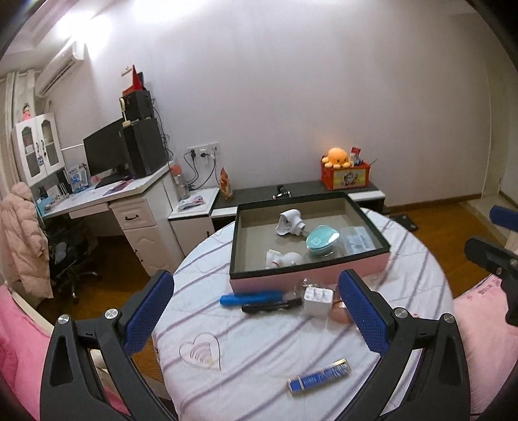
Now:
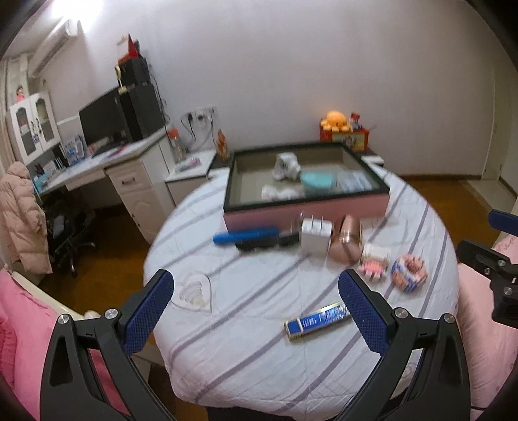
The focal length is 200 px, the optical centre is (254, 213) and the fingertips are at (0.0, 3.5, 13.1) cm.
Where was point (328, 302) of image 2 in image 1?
[327, 362]
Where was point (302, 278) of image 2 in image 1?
[304, 340]
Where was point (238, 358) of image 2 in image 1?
[245, 409]
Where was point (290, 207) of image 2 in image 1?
[294, 273]
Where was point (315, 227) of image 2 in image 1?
[317, 295]
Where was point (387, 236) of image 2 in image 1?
[386, 292]
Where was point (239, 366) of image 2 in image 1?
[246, 416]
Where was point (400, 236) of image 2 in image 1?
[399, 291]
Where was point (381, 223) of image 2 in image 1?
[381, 279]
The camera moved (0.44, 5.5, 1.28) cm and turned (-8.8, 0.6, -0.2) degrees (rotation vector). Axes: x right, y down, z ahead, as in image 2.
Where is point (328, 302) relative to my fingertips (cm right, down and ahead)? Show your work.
Same point in image 1: (327, 362)
Lens distortion: too large to triangulate
Depth ≈ 20.8 cm
Right of the camera ≈ 8.8 cm
Down from the camera ≈ 10.5 cm
From the fingertips = (right, down, depth) − fingertips = (8.8, 10.5, 20.8) − (0.0, 3.5, 13.1) = (8.8, 7.0, 7.7) cm
Would the fingertips close on that exact spot? no
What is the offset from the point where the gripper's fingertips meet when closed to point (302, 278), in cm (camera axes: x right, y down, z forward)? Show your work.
Same point in image 1: (304, 340)
Lens distortion: too large to triangulate
Depth ≈ 24.2 cm
Right of the camera ≈ 6.3 cm
Down from the camera ≈ 8.3 cm
From the fingertips = (right, down, depth) − fingertips = (6.3, 8.3, 24.2) − (0.0, 3.5, 13.1) = (6.3, 4.8, 11.1) cm
Would the fingertips close on that exact spot? no
